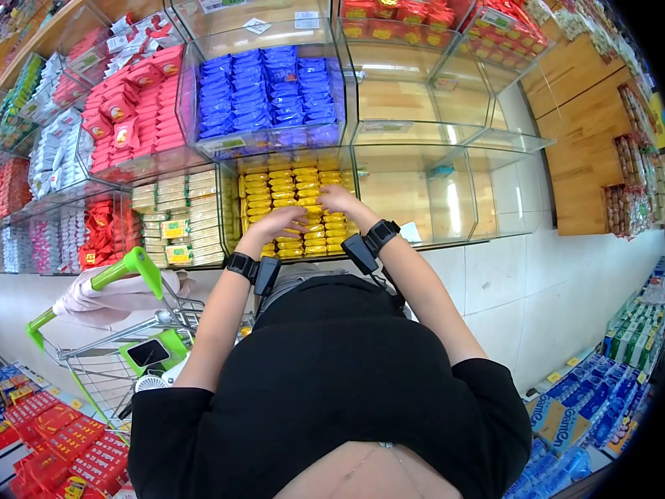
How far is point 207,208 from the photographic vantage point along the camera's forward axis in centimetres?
53.9

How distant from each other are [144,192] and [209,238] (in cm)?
23.7

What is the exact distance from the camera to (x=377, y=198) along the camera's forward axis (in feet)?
2.502

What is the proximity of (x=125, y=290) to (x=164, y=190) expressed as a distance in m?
0.276

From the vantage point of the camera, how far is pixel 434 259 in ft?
4.807

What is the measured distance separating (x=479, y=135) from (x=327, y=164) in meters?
0.423

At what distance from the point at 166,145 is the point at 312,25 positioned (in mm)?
428

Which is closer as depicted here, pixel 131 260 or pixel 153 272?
pixel 131 260

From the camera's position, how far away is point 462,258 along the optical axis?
1.340 meters

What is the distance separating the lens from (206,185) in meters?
0.540

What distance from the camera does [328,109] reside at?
0.492m

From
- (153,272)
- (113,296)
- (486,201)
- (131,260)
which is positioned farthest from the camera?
(486,201)

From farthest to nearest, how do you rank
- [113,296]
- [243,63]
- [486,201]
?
[486,201]
[243,63]
[113,296]

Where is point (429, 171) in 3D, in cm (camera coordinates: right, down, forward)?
(32.2, -24.7, 75.9)

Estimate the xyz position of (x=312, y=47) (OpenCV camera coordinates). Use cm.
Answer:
(-2.9, -46.7, 45.6)

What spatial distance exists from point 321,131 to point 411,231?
0.419m

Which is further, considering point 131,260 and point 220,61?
point 220,61

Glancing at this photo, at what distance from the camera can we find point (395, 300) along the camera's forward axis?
16.39 inches

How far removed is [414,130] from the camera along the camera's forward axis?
738mm

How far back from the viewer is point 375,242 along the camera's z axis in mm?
421

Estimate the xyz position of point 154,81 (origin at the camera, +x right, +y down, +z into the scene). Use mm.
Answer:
(-365, -360, 352)

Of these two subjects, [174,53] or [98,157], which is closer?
[174,53]

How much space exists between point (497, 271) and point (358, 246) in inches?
52.78
